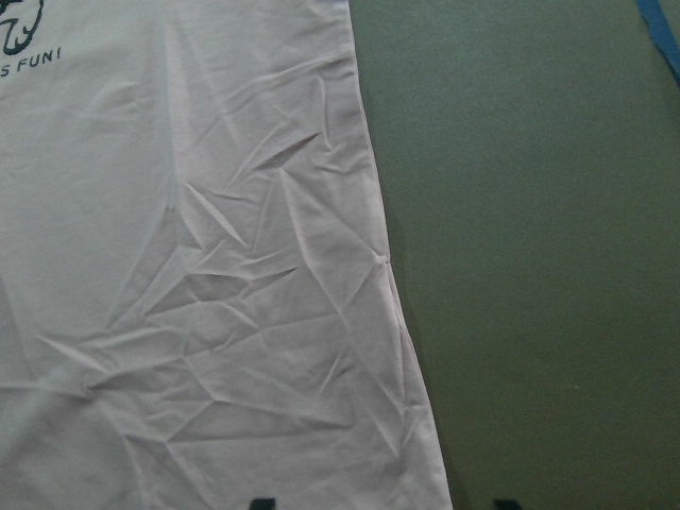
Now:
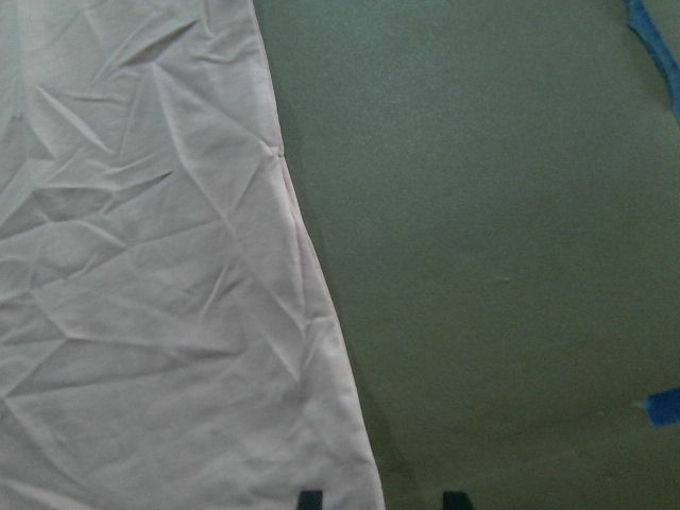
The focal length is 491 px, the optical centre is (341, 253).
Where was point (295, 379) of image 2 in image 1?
[395, 455]
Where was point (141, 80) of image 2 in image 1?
[271, 183]
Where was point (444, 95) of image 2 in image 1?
[530, 216]
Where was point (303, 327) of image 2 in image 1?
[402, 412]
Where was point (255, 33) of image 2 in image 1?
[368, 148]
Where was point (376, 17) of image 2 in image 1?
[473, 139]
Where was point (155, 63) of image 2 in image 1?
[282, 169]
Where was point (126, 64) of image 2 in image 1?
[259, 168]
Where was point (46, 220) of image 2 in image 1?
[195, 300]
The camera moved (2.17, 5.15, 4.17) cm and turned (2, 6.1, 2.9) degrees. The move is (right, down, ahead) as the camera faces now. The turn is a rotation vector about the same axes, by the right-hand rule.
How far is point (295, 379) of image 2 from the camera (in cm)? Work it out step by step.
In image 1: (395, 455)
Lens distortion: small
With the camera's turn undone = (395, 455) rotated by (-2, -6.1, -2.9) degrees = (354, 472)
Parallax in y = 472 - 379 = 93 px
Pixels from centre = 472 - 253 = 219 px
Depth = (focal length * move down - pixels from centre * move ahead) / parallax = (491 * 5.15 - 219 * 4.17) / 93 = (2528.65 - 913.23) / 93 = 1615.42 / 93 = 17.4 cm
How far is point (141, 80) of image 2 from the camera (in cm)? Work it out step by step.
In image 1: (271, 183)
Lens distortion: small
With the camera's turn undone = (271, 183) rotated by (-2, -6.1, -2.9) degrees = (214, 204)
Parallax in y = 204 - 80 = 124 px
Pixels from centre = 204 - 253 = -49 px
Depth = (focal length * move down - pixels from centre * move ahead) / parallax = (491 * 5.15 - (-49) * 4.17) / 124 = (2528.65 - (-204.33)) / 124 = 2732.98 / 124 = 22.0 cm
